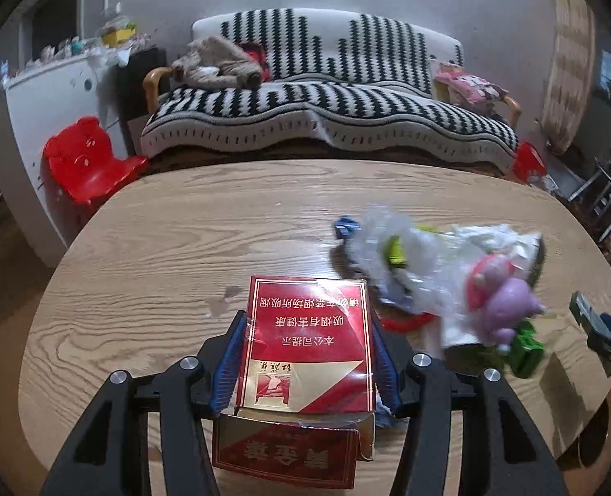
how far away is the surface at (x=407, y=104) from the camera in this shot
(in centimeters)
about 79 cm
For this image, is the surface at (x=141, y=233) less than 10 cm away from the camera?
nope
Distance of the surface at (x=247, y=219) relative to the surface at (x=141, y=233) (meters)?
about 0.16 m
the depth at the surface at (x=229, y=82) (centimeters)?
about 80 cm
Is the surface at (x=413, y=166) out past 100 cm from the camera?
nope
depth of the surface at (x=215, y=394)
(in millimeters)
about 66 mm
